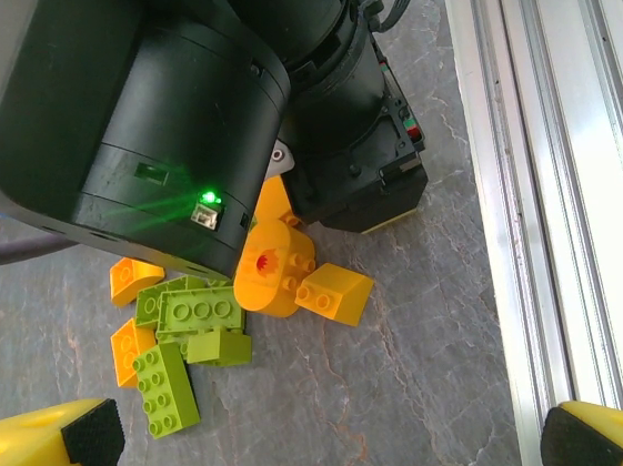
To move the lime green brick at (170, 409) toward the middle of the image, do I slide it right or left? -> Right.
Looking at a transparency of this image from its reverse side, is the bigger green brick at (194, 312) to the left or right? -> Right.
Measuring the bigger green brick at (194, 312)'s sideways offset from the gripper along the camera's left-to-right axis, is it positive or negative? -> Negative.
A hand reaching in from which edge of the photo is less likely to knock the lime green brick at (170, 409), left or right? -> Right.
